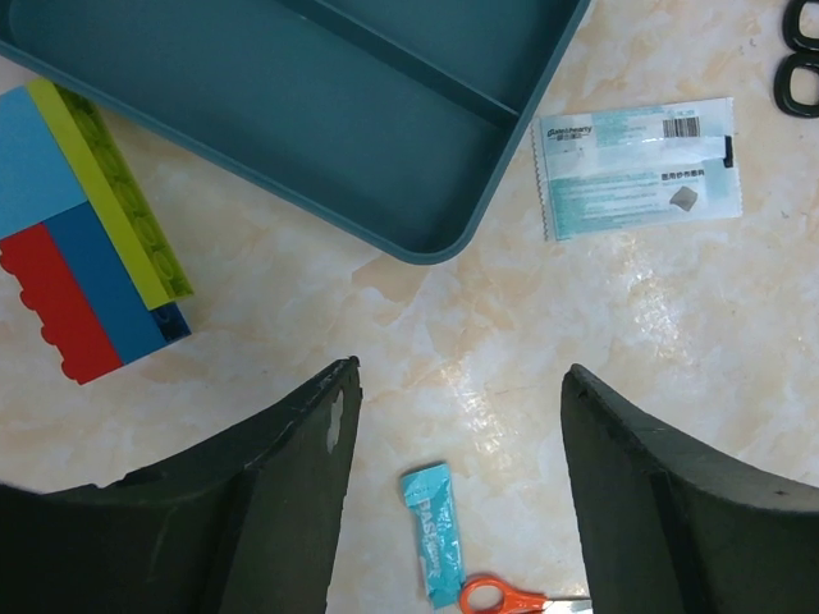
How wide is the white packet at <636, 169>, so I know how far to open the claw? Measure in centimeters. Something like 5.7cm.
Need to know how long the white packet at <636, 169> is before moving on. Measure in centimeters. Roughly 10.0cm.
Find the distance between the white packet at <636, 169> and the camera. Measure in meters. Its depth is about 0.271m.
